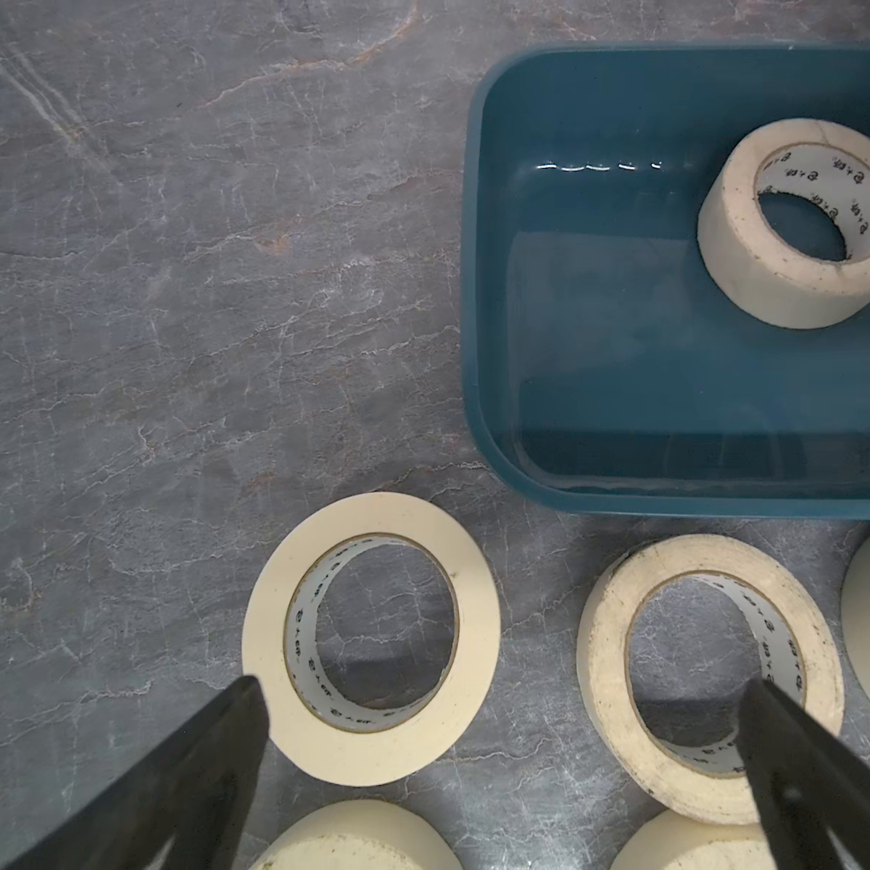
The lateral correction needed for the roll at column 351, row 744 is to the left.
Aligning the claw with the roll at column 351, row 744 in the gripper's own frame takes 2.4 in left and 4.6 in down.
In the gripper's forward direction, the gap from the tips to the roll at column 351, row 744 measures 2.6 in.
